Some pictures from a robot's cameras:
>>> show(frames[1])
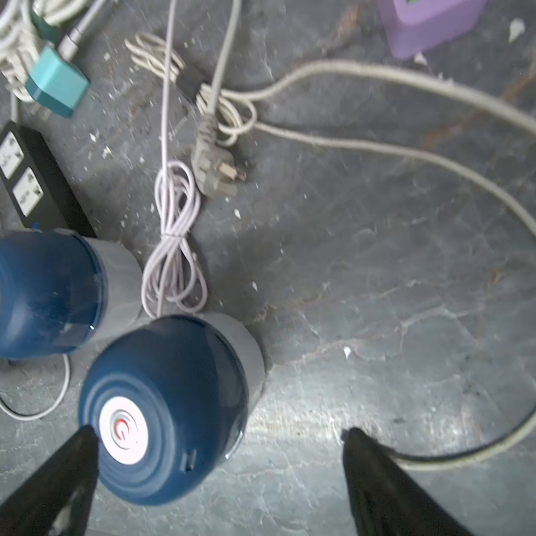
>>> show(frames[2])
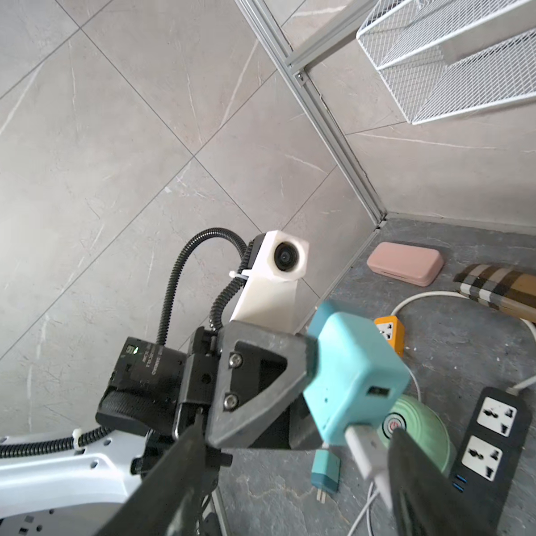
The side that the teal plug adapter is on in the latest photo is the right.
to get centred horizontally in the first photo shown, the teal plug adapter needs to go right.
